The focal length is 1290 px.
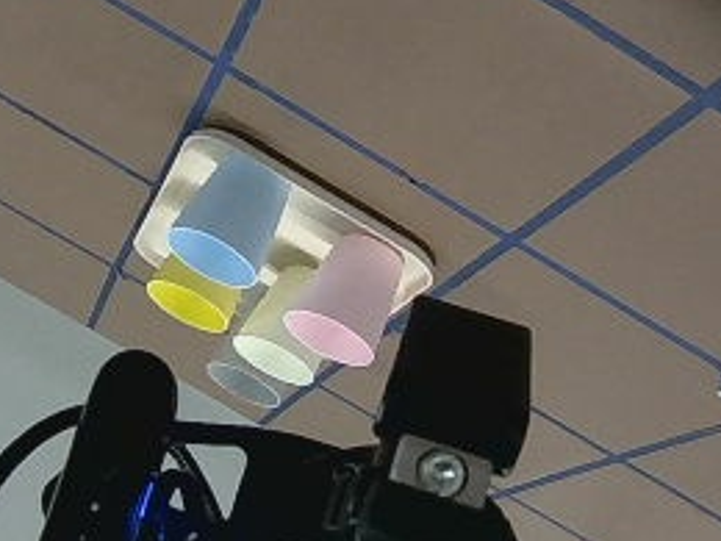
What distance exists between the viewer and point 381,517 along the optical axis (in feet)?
0.734

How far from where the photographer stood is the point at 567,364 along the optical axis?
1.058 metres

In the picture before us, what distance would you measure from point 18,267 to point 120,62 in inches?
22.26

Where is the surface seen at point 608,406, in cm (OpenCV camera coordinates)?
(20.6, 11.4, 109.2)

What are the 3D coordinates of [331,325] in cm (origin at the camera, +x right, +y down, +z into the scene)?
(-2.2, 4.2, 97.1)

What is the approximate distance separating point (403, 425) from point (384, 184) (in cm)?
70.3

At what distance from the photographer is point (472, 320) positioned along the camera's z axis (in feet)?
0.876

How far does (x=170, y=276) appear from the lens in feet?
3.547

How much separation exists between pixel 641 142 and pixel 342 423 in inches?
27.32

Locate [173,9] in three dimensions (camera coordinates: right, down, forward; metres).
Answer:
(-0.124, -0.172, 0.855)

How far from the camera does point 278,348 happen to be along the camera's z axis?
110.3cm

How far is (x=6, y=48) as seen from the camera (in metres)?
1.001

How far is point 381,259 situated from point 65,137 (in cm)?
30.7

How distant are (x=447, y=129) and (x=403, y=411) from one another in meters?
0.614

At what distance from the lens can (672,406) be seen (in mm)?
1041

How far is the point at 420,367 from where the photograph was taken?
0.249 meters

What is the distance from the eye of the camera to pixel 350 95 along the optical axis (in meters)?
0.853

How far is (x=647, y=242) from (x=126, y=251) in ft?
1.925
